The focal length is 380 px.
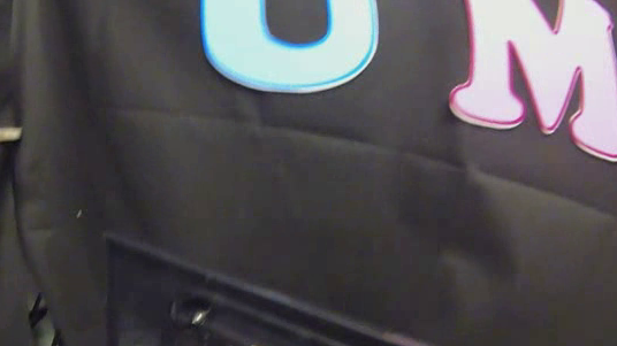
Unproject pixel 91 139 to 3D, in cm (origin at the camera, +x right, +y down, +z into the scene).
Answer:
(-41.9, -8.4, 65.1)

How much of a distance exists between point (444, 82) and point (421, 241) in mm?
257

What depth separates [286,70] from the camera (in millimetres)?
550

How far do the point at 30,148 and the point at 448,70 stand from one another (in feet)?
2.656

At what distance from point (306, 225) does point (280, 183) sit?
0.085 m

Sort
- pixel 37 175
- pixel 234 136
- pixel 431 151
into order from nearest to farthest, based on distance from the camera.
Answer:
pixel 431 151
pixel 234 136
pixel 37 175

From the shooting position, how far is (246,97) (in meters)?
0.570

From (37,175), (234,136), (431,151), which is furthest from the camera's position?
(37,175)

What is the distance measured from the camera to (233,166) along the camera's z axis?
594 mm

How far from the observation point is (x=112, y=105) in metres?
0.627

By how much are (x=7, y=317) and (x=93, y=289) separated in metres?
0.320

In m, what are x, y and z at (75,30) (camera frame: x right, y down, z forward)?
(-0.431, -0.351, 0.605)

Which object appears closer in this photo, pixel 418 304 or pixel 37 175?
pixel 418 304

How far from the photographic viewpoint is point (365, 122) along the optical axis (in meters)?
0.536

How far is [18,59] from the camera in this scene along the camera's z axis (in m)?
0.603

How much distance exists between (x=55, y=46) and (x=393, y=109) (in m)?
0.661

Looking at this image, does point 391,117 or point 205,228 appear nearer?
point 391,117

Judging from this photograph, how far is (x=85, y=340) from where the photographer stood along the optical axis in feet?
2.498

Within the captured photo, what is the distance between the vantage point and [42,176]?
665 millimetres

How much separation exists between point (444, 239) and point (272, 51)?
40.2cm

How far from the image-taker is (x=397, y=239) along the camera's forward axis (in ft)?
1.801

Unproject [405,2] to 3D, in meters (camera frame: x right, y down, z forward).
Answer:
(0.170, -0.276, 0.489)

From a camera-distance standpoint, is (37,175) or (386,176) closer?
(386,176)
